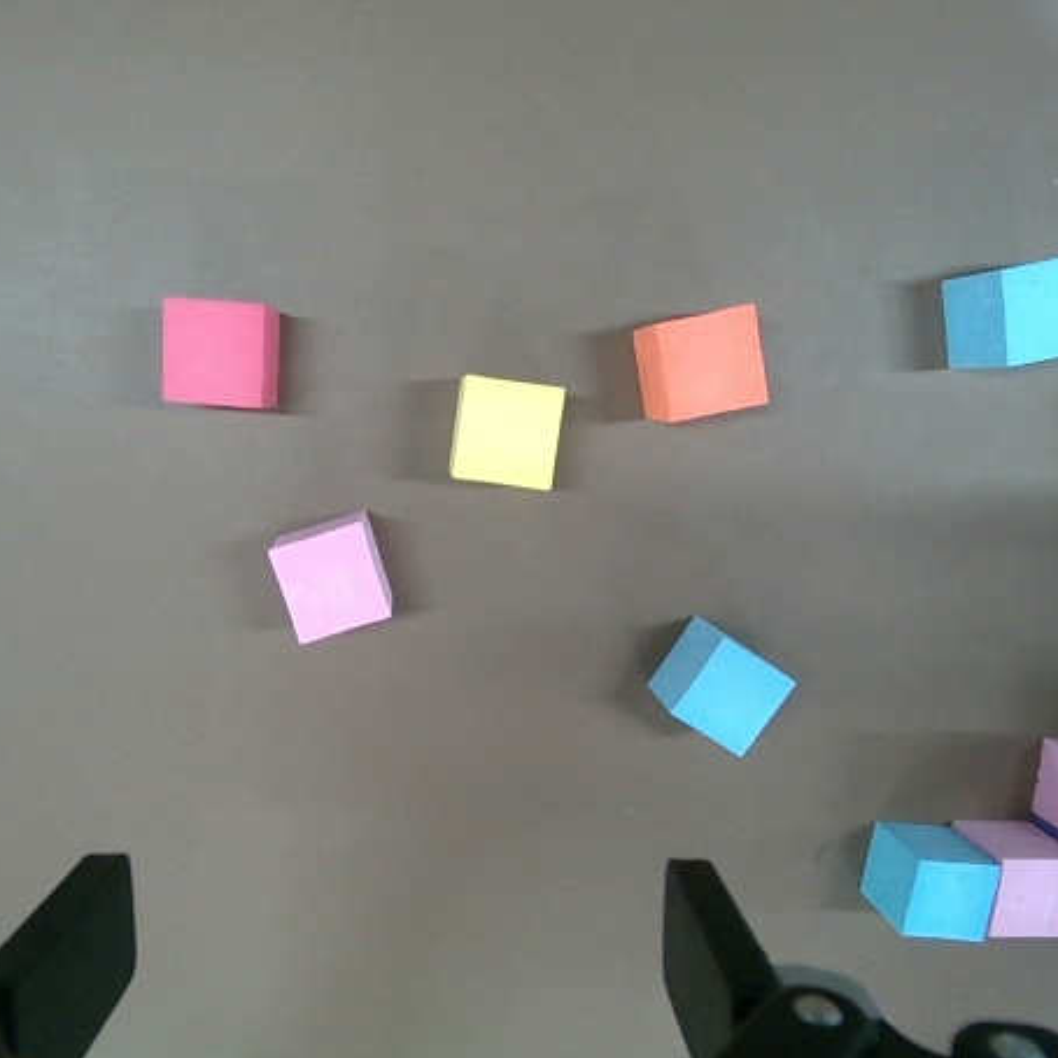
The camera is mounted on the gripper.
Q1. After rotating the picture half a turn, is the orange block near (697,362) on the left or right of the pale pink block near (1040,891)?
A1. Right.

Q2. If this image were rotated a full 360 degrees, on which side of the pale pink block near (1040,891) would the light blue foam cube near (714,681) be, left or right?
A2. Left.

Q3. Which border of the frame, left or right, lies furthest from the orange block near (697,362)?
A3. Left.

